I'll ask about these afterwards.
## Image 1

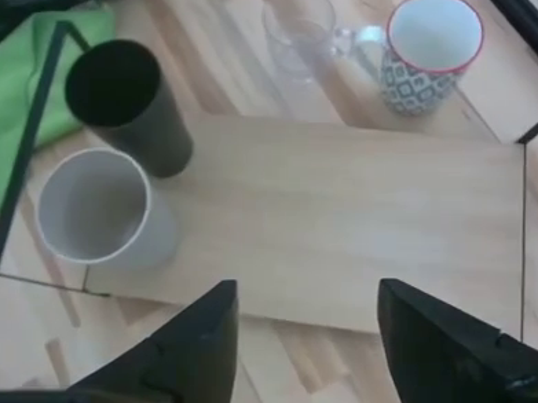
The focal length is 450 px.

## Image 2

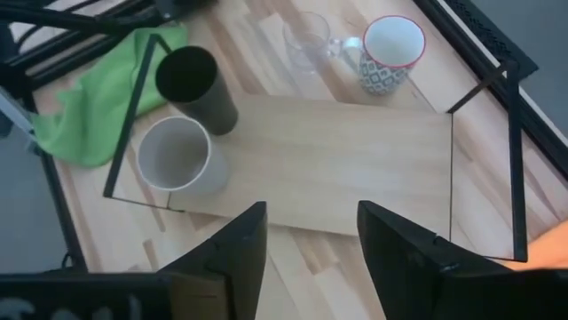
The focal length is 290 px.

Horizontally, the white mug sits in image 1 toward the left.
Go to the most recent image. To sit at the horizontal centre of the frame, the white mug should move right.
